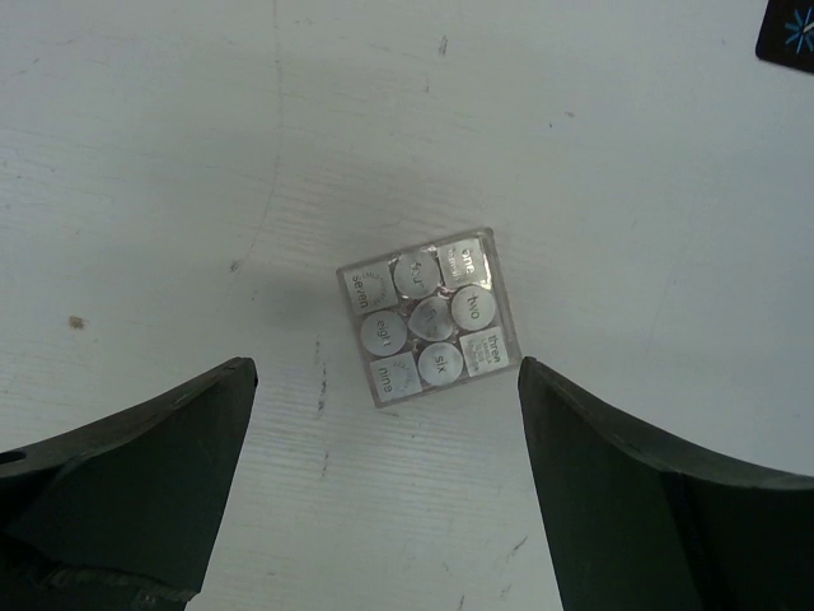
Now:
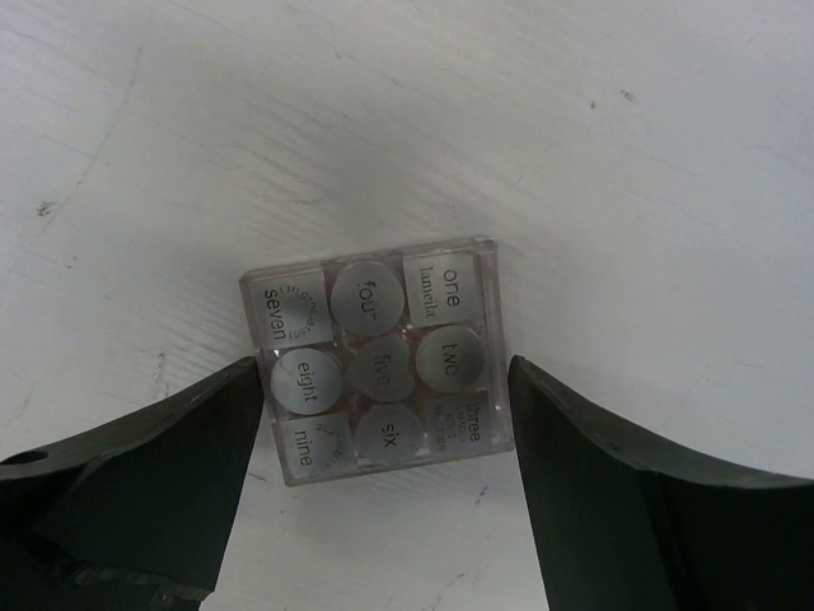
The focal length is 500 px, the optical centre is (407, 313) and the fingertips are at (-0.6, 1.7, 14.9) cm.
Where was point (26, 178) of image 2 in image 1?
[222, 249]
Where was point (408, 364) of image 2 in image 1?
[447, 314]
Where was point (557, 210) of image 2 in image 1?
[528, 201]
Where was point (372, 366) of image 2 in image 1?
[424, 318]
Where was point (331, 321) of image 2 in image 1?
[395, 291]
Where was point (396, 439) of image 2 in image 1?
[445, 366]
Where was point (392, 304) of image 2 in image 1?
[432, 276]
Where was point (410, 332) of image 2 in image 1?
[446, 293]
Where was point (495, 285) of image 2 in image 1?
[496, 258]
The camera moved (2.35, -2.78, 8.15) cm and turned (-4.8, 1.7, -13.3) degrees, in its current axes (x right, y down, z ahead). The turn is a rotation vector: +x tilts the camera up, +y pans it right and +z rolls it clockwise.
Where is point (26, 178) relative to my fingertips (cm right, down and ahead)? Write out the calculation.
In image 1: (222, 249)
Lens distortion: small
With the camera's turn undone = (222, 249) rotated by (4.8, -1.7, 13.3) degrees = (227, 161)
Parallax in x = 227 - 26 = 201 px
Pixels from centre = 227 - 407 = -180 px
Depth = (focal length · move right - pixels from centre · move ahead) / parallax = (500 · 2.35 - (-180) · 8.15) / 201 = (1175 - (-1467)) / 201 = 2642 / 201 = 13.1 cm
Right of the camera = (x - centre x) · depth / focal length = (26 - 407) · 13.1 / 500 = -10.0 cm
Down from the camera = (y - centre y) · depth / focal length = (178 - 313) · 13.1 / 500 = -3.5 cm
Offset = (right, down, depth) - fingertips = (-10.0, -3.5, 13.1) - (-0.6, 1.7, 14.9) = (-9.4, -5.2, -1.8) cm
Between the fingers? no
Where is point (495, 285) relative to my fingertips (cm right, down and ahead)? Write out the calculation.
In image 1: (496, 258)
Lens distortion: small
With the camera's turn undone = (496, 258) rotated by (4.8, -1.7, 13.3) degrees = (497, 236)
Parallax in y = 236 - 285 = -49 px
Pixels from centre = 236 - 313 = -77 px
Depth = (focal length · move down - pixels from centre · move ahead) / parallax = (500 · (-2.78) - (-77) · 8.15) / (-49) = (-1390 - (-627.55)) / (-49) = -762.45 / (-49) = 15.6 cm
Right of the camera = (x - centre x) · depth / focal length = (495 - 407) · 15.6 / 500 = 2.7 cm
Down from the camera = (y - centre y) · depth / focal length = (285 - 313) · 15.6 / 500 = -0.9 cm
Offset = (right, down, depth) - fingertips = (2.7, -0.9, 15.6) - (-0.6, 1.7, 14.9) = (3.3, -2.6, 0.7) cm
Between the fingers? no
